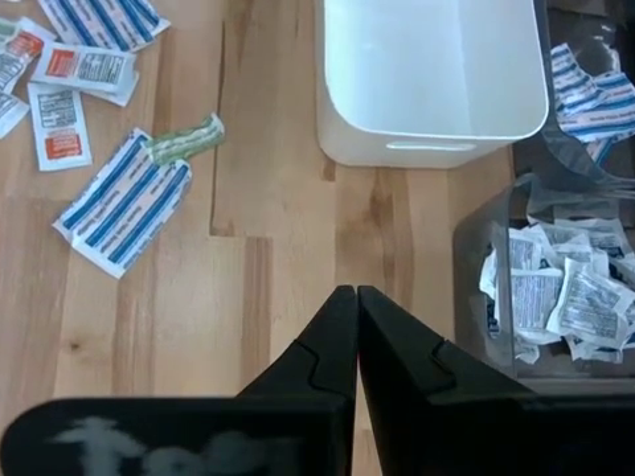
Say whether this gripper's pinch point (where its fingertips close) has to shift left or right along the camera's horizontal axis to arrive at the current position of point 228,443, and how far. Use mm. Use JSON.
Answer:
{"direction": "left", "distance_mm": 20}

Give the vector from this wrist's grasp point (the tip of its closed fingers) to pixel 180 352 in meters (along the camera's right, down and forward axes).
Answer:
(-0.101, 0.056, 0.170)

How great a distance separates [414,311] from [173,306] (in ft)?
0.547

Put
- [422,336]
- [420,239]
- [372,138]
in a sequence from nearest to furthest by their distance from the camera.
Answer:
[422,336] < [372,138] < [420,239]

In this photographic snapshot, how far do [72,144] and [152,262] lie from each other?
0.098m

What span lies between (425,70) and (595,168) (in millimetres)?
153

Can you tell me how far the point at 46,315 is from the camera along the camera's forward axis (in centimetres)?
27.0

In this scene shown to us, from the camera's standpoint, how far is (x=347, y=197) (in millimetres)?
316

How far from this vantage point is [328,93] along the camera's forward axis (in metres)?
0.244

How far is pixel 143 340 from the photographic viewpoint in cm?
27.7

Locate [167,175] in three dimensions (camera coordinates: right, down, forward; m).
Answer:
(-0.103, -0.043, 0.297)

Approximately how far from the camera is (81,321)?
0.273 metres

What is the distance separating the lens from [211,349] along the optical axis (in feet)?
0.927

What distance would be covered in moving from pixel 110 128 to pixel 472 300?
0.900ft

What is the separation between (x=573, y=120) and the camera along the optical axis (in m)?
0.333

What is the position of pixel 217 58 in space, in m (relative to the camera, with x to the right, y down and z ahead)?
(-0.074, -0.134, 0.319)

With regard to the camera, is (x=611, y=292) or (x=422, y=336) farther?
(x=611, y=292)

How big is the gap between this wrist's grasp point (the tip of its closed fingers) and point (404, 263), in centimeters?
21.2

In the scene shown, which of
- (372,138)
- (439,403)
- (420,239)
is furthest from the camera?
(420,239)

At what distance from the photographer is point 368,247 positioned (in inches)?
12.30

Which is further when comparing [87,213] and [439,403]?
[87,213]

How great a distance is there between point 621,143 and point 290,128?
278 mm

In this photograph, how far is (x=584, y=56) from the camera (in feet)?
1.201

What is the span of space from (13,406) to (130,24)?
0.871ft

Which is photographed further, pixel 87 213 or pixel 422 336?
pixel 87 213

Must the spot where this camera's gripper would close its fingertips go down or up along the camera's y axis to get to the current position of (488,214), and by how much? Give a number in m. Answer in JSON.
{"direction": "up", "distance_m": 0.033}

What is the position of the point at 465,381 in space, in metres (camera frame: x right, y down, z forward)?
(0.021, 0.020, 0.060)
